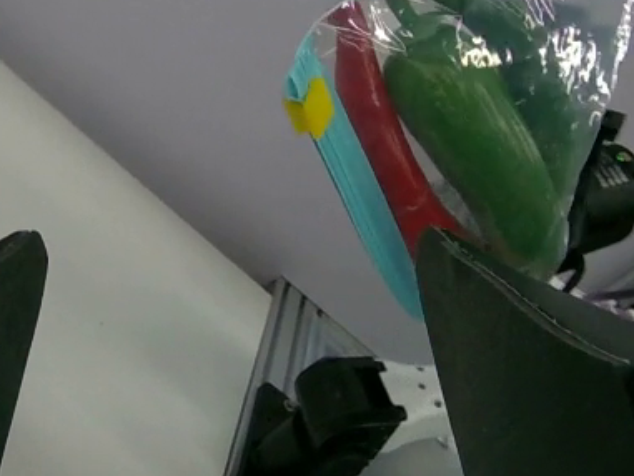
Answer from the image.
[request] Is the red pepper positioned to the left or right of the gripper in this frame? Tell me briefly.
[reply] It's right for the red pepper.
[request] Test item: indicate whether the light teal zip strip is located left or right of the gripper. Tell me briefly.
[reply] That's right.
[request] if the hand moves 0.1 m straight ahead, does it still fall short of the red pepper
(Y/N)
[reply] N
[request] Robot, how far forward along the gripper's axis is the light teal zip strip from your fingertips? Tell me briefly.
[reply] About 0.059 m.
